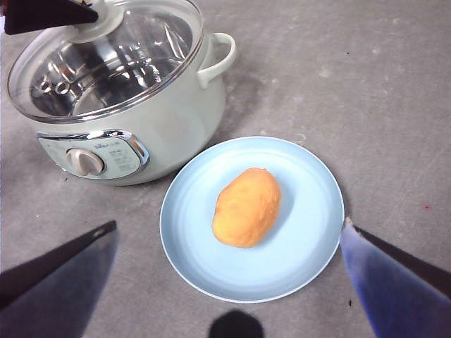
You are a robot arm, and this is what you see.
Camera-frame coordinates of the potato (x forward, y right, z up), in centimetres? [31.1, 1.7, -3.5]
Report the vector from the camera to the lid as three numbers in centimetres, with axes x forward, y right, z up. [46.0, -21.7, 13.6]
